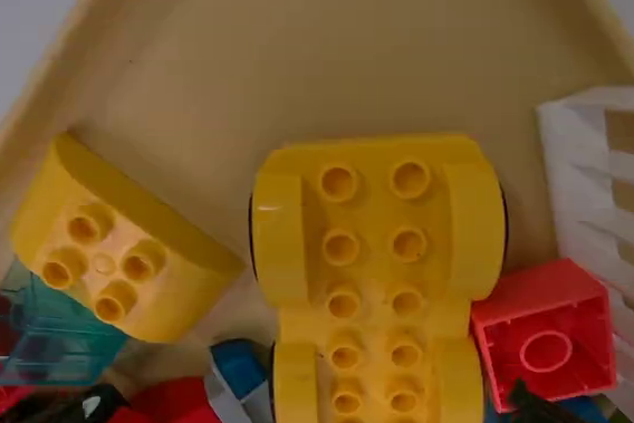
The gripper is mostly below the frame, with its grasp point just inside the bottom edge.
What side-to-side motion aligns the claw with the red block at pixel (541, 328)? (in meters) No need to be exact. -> right: 0.06 m
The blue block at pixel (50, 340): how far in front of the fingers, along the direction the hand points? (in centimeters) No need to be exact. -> 3 cm
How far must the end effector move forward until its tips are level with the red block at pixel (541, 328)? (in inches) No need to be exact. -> 1 in
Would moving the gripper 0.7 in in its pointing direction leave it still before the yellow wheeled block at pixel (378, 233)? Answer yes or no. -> yes
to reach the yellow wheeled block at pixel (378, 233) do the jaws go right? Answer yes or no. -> yes
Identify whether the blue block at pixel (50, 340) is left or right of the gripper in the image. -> left
